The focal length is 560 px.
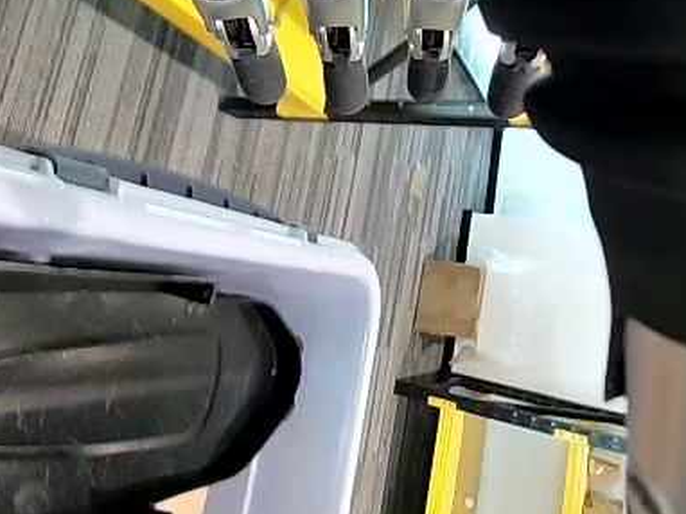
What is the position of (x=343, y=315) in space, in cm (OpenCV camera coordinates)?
(0.1, 4.6, 45.4)

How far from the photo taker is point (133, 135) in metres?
0.781

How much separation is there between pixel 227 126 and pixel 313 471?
0.639 m

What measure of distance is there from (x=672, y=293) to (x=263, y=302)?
36.6 centimetres

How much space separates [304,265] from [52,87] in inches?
18.79

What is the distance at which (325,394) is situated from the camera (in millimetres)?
452

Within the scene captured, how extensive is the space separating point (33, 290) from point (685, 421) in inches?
10.85

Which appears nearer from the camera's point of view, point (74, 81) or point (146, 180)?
point (146, 180)

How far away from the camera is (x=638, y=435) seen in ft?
0.246

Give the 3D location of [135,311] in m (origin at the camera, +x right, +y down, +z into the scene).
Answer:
(-0.116, 0.030, 0.326)

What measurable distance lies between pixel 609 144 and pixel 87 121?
30.13 inches

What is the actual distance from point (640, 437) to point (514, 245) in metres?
1.827

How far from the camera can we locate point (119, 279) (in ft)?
0.998

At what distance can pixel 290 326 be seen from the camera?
447mm

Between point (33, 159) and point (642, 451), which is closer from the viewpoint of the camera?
point (642, 451)

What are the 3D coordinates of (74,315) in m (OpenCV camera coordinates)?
(-0.134, 0.028, 0.293)

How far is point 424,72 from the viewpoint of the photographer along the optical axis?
6.72 inches

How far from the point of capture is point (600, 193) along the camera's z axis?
6.4cm

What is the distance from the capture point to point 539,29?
0.190ft

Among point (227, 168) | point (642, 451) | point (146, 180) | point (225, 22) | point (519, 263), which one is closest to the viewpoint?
point (642, 451)

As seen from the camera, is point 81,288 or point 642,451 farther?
point 81,288

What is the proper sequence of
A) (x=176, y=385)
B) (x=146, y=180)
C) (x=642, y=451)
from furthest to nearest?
1. (x=176, y=385)
2. (x=146, y=180)
3. (x=642, y=451)

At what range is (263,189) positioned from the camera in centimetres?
102.4
